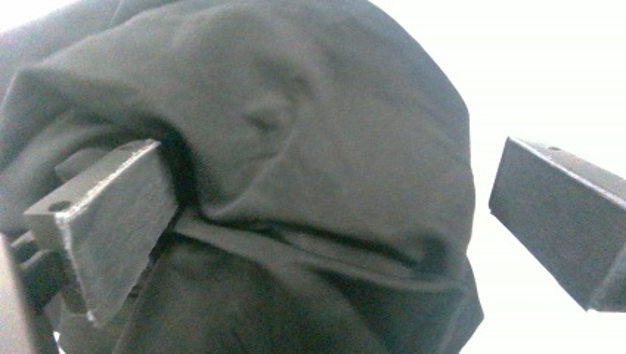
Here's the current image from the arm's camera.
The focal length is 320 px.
[request] Along the viewing direction, how far away is the spot at pixel (x=433, y=269), in inches? Format: JSON
[reply] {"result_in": 3.0}
[request] is the spot at pixel (x=483, y=337) closer than 10 inches to the camera
Format: JSON
[reply] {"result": true}
[request] Estimate the real-world distance between the spot at pixel (x=625, y=227) and the spot at pixel (x=446, y=118). Report lengths in inches. Format: JSON
[reply] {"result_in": 2.0}
[request] How much distance separates the camera from the spot at pixel (x=446, y=118), in inches? Format: JSON
[reply] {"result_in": 3.8}
[request] Measure the straight-line distance from the spot at pixel (x=433, y=269) to the spot at pixel (x=483, y=337). Report lengths in inches. Format: JSON
[reply] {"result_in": 3.9}
